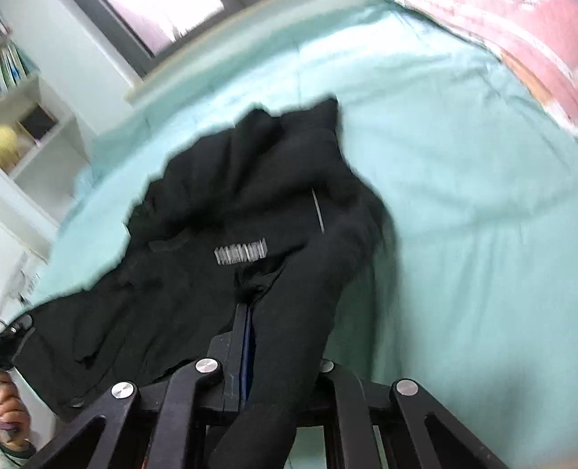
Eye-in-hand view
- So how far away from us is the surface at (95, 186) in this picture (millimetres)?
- 1030 mm.
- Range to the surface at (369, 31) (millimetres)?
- 722 mm.
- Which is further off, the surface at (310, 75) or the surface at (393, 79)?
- The surface at (310, 75).
